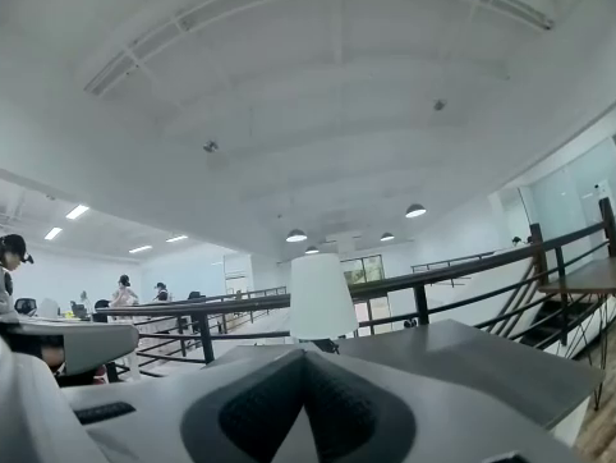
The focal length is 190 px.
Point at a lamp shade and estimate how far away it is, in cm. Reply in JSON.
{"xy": [322, 299], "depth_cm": 38.4}
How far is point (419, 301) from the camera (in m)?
0.990
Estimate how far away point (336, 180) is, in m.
4.276
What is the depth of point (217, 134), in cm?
255.5
